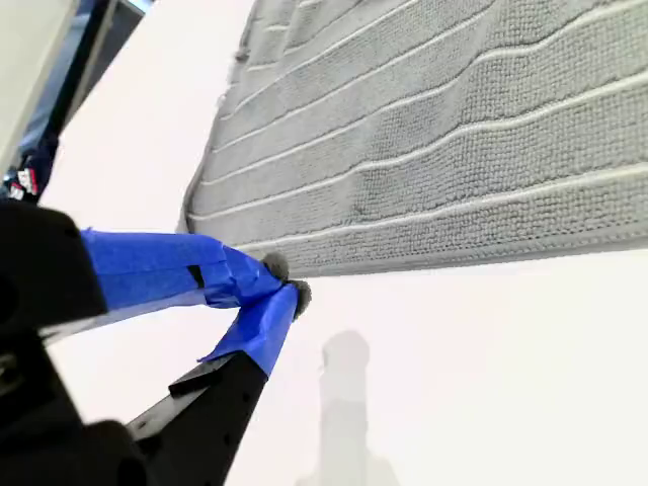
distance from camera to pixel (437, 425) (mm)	124
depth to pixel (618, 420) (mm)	97
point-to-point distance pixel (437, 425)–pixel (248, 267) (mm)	67
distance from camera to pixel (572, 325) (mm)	109
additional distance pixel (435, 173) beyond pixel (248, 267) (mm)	33
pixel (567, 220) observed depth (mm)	116
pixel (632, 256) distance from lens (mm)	104
